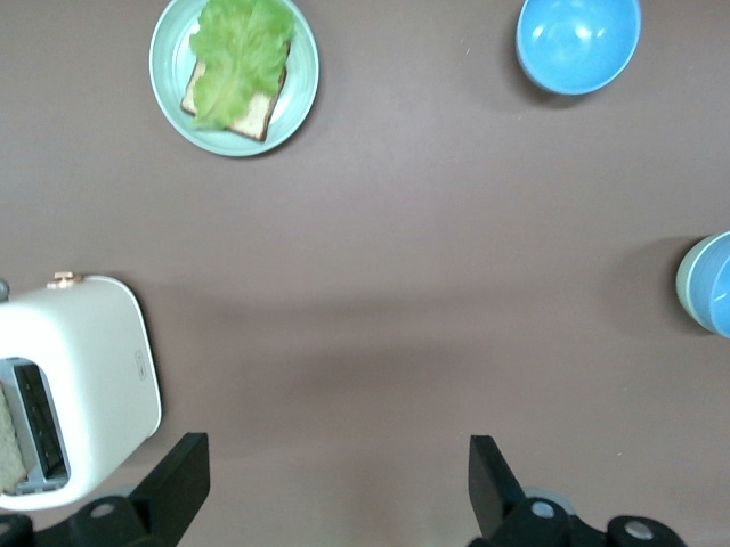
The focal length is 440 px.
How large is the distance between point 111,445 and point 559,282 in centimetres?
57.6

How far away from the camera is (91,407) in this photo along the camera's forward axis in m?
0.458

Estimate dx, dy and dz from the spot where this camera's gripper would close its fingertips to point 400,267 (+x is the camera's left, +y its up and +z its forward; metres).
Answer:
(-0.053, 0.077, 0.415)

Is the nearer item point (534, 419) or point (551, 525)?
point (551, 525)

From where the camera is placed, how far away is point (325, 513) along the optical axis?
64.3cm

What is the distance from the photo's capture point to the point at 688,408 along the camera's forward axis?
0.613 metres

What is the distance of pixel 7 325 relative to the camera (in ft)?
1.360

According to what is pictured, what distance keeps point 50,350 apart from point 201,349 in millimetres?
198

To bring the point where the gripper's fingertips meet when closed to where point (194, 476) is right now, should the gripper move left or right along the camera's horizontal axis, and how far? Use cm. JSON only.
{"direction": "left", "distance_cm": 4.5}

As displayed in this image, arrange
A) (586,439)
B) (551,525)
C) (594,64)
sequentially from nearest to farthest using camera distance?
(551,525) < (594,64) < (586,439)

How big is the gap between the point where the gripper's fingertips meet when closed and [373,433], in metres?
0.483

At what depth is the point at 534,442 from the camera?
622mm

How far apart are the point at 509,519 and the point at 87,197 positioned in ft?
2.083

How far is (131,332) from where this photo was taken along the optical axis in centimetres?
55.6

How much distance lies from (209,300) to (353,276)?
0.196 m

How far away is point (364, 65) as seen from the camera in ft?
1.779

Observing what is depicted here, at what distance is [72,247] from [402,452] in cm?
52.8

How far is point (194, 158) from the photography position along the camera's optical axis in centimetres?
56.1

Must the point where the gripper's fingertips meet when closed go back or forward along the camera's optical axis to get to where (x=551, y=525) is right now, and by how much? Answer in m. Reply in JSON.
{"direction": "back", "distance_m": 0.066}

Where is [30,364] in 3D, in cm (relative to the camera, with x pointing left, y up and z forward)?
(34.9, -8.8, 45.2)

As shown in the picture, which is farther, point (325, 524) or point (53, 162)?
point (325, 524)

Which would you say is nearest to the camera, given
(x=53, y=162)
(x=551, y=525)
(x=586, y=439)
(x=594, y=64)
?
(x=551, y=525)

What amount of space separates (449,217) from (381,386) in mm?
247

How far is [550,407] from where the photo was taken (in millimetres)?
613

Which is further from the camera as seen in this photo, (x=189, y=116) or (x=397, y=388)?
(x=397, y=388)

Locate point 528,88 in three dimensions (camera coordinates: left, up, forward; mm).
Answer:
(-199, 236, 545)

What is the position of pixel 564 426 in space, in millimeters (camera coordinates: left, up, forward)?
(-275, -209, 618)
